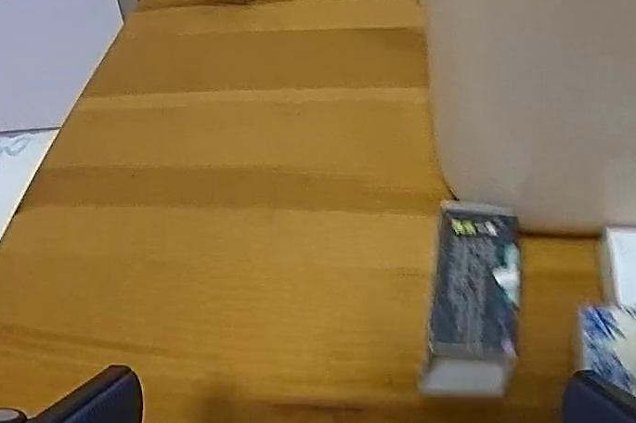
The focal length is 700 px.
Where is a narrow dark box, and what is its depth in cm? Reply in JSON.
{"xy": [474, 289], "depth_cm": 18.9}
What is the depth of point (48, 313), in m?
0.228
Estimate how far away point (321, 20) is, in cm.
34.0
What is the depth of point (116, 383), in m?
0.134
